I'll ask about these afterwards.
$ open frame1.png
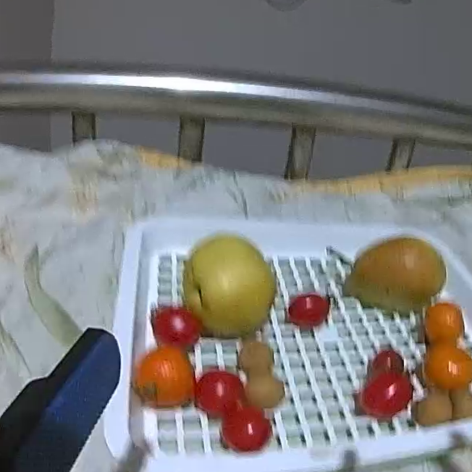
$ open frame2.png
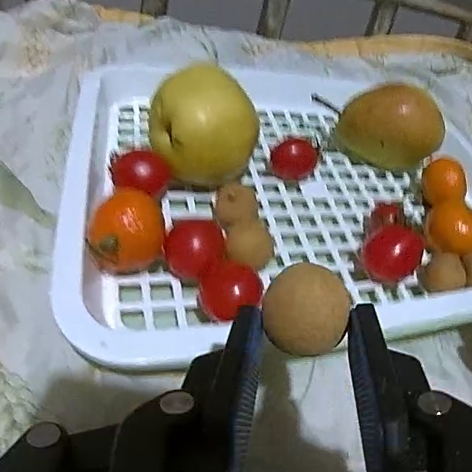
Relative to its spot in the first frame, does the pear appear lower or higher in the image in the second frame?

higher

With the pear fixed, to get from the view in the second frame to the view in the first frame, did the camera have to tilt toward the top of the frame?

yes

